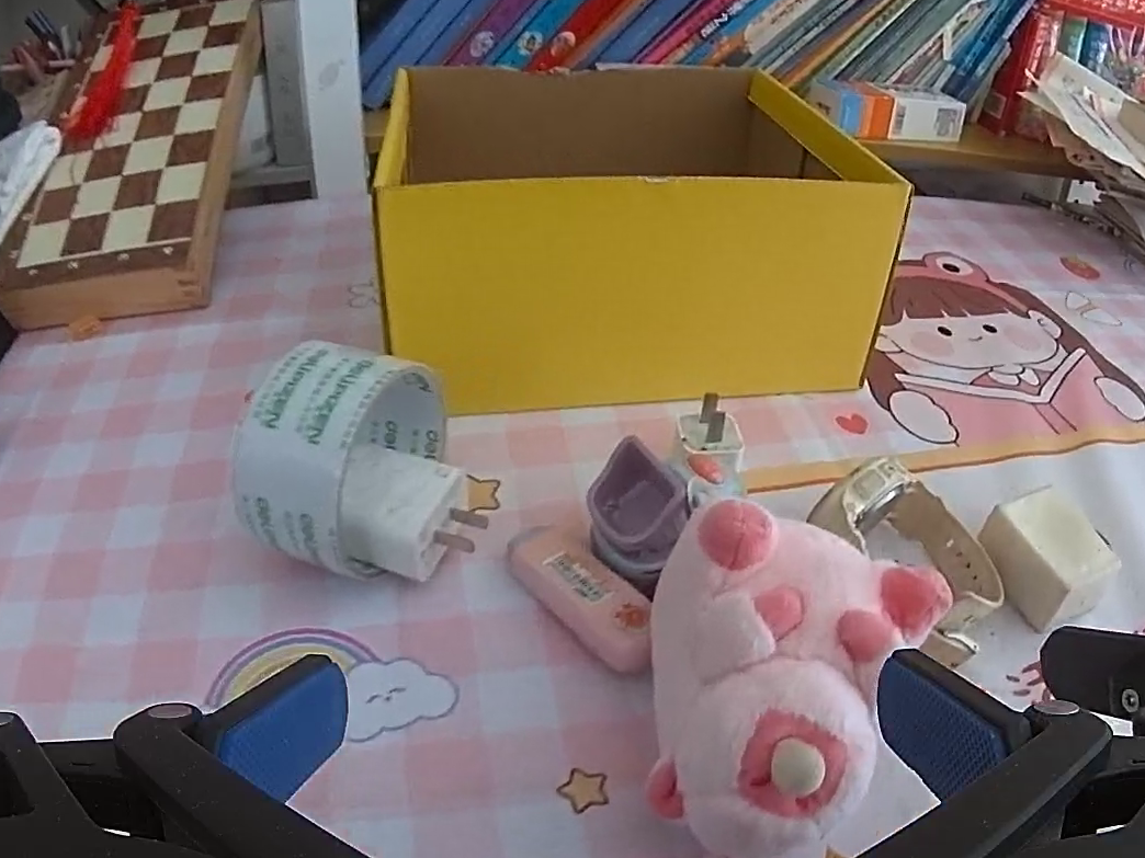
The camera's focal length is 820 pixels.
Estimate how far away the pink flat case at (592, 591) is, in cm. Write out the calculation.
Physical size: about 2.6 cm
Opposite edges: (561, 624), (611, 572)
Size in the image = sqrt((611 - 561)^2 + (624 - 572)^2) = 72 px
Distance from the camera = focal length * physical size / size in the image = 820 * 2.6 / 72 = 29.6 cm
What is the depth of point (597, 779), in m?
0.250
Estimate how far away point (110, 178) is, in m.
0.429
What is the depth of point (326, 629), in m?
0.286
